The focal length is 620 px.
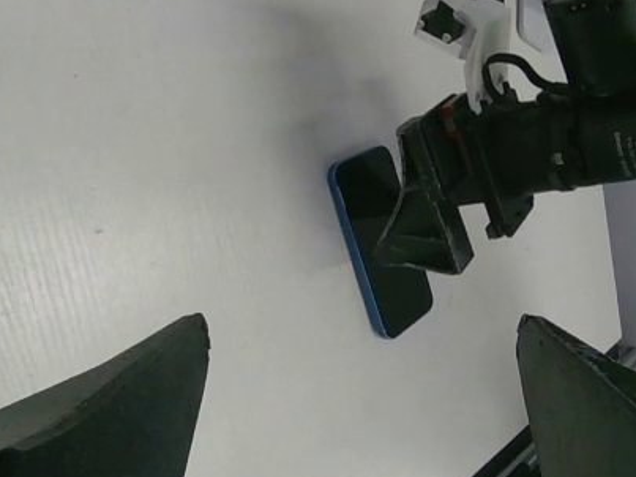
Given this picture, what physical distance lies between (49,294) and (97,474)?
25.9 centimetres

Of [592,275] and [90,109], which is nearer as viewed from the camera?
[90,109]

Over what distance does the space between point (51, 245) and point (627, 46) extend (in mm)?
310

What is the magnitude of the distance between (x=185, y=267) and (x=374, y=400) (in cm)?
19.6

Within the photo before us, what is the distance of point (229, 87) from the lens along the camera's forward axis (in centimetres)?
40.9

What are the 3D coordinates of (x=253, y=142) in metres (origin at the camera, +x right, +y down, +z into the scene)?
(-0.042, -0.063, 0.419)

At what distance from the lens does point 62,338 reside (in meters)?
0.331

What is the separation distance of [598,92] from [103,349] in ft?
0.987

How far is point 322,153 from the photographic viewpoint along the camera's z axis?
0.461m

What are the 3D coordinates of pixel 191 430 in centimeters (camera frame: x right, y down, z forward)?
(-2.8, 4.3, 13.9)

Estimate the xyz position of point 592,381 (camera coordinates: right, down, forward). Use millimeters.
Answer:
(44, 23, 96)

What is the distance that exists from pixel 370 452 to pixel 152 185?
0.265 m

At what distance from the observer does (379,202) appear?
1.606 feet

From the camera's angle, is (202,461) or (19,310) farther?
(202,461)

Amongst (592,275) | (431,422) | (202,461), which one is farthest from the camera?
(592,275)

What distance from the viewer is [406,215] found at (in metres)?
0.408

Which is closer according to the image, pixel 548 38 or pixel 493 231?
pixel 493 231

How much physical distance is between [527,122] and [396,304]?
0.189 metres

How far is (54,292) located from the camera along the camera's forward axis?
0.330 metres

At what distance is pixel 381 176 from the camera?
1.616ft

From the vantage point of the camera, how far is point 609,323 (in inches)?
31.44

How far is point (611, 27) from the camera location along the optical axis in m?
0.296

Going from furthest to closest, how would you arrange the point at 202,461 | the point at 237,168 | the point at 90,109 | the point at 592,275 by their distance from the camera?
the point at 592,275, the point at 237,168, the point at 202,461, the point at 90,109
